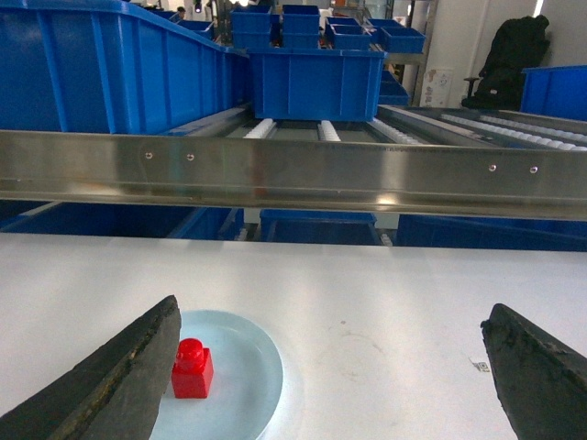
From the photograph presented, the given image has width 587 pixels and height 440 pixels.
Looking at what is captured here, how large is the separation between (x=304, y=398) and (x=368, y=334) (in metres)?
0.118

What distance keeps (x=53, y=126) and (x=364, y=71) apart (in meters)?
0.713

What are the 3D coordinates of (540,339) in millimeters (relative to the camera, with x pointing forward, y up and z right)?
(82, -25, 54)

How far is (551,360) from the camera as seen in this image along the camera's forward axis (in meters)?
0.076

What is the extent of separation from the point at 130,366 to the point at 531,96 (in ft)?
4.836

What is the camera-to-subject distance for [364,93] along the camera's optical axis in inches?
37.69

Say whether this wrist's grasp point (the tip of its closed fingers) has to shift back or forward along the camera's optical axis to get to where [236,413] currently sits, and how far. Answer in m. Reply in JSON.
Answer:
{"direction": "forward", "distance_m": 0.241}

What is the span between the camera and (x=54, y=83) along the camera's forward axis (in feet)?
1.541

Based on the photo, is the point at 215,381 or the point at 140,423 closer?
the point at 140,423

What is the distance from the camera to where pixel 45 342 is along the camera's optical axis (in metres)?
0.415

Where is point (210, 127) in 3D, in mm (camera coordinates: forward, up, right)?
(635, 174, -156)

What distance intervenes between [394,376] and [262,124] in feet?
2.142

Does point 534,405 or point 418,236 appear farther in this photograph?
point 418,236

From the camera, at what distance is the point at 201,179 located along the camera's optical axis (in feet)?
1.691

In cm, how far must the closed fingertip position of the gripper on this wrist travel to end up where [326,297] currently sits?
40.3

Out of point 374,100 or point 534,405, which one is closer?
point 534,405

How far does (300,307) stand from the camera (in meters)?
0.477

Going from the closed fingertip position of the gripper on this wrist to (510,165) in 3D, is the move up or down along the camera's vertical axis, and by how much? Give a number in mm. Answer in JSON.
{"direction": "up", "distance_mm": 109}

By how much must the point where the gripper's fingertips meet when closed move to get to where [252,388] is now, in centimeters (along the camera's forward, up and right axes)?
(26.5, -13.8, -5.7)

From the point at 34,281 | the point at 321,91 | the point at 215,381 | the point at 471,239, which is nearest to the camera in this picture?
the point at 215,381

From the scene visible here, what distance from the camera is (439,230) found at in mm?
826

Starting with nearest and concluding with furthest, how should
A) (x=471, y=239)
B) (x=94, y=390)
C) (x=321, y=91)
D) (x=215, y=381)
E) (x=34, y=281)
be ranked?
(x=94, y=390) < (x=215, y=381) < (x=34, y=281) < (x=471, y=239) < (x=321, y=91)

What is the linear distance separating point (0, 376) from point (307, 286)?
355 mm

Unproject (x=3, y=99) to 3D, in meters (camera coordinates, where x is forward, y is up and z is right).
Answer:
(0.486, 0.171, -0.396)

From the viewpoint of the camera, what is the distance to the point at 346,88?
3.117 ft

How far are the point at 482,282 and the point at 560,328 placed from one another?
0.354 ft

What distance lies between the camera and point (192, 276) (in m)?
0.524
